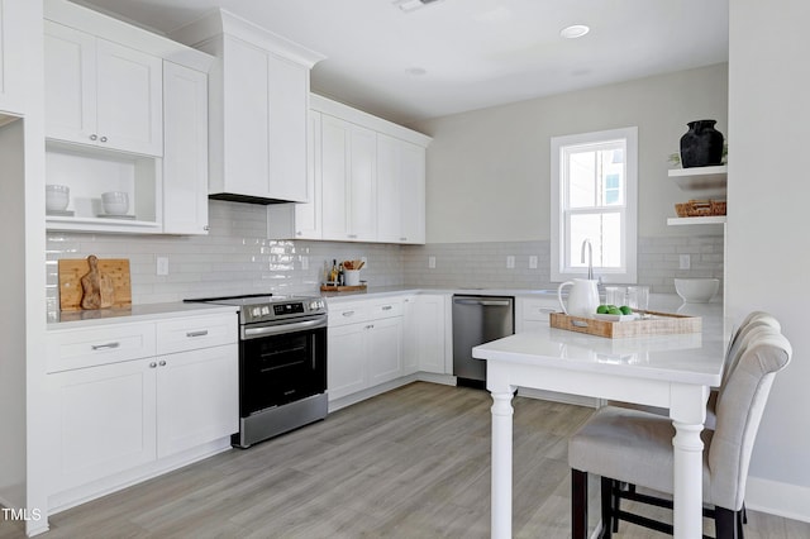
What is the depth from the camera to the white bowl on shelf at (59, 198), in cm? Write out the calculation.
Edge pixels: (57, 184), (57, 212)
True size parallel to the image plane ≈ 14.8 cm
Size in pixels = 212 - 184 = 28 px
Focal length ≈ 510 px
Depth = focal length · true size / size in pixels = 510 · 14.8 / 28 = 269.6 cm
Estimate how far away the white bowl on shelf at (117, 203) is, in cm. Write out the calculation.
Edge pixels: (101, 203), (129, 203)
True size parallel to the image plane ≈ 16.2 cm
Size in pixels = 129 - 101 = 28 px
Depth = focal length · true size / size in pixels = 510 · 16.2 / 28 = 295.1 cm
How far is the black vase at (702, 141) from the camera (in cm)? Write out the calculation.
Edge pixels: (701, 119), (701, 167)
True size parallel to the image plane ≈ 24.9 cm
Size in pixels = 167 - 119 = 48 px
Depth = focal length · true size / size in pixels = 510 · 24.9 / 48 = 264.6 cm
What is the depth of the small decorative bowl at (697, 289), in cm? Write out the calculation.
Edge pixels: (674, 286), (720, 286)
True size parallel to the image plane ≈ 29.1 cm
Size in pixels = 720 - 674 = 46 px
Depth = focal length · true size / size in pixels = 510 · 29.1 / 46 = 322.6 cm
